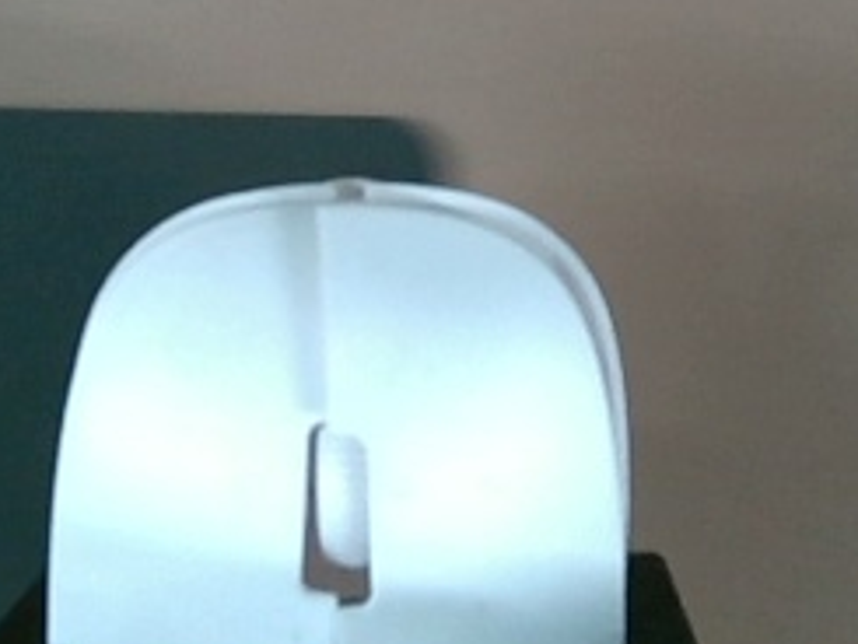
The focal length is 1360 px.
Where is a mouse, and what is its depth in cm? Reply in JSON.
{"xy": [341, 523], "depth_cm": 14.0}
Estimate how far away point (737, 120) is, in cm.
25.9
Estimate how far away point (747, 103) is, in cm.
25.9
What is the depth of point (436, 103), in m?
0.265
